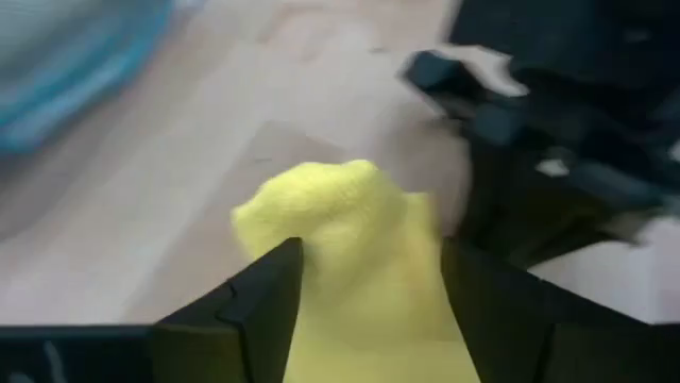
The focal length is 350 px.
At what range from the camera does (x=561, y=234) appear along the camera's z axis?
137mm

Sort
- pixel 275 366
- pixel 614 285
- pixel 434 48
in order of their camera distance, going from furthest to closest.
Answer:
pixel 434 48 → pixel 614 285 → pixel 275 366

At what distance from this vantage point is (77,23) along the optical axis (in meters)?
0.175

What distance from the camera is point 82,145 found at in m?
0.175

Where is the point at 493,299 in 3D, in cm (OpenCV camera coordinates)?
(3.3, 2.3, 7.6)

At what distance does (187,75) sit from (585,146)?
0.683 feet

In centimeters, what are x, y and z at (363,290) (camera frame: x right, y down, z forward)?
(0.9, 3.9, 13.9)

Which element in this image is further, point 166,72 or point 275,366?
point 166,72

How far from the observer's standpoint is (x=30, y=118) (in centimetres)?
16.0

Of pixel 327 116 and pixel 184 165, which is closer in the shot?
pixel 184 165

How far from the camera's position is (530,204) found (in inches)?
5.43

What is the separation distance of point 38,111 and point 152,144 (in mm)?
50

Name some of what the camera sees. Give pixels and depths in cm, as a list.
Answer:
- yellow towel (356, 230): 12.7 cm

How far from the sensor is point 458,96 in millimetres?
180

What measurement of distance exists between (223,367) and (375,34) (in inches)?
9.96

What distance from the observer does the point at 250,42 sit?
0.755ft

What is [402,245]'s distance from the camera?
0.478 feet

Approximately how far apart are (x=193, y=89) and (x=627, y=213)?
21.5 centimetres
